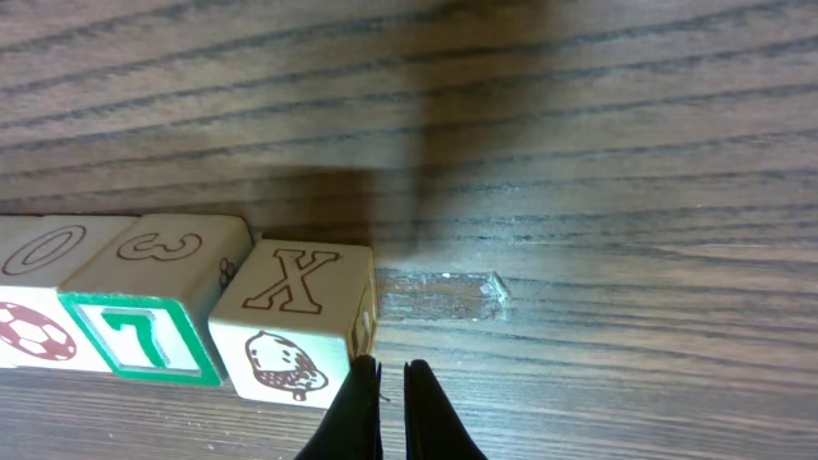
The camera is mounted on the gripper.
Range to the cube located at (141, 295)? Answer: 84 millimetres
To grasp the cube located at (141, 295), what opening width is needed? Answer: 31 millimetres
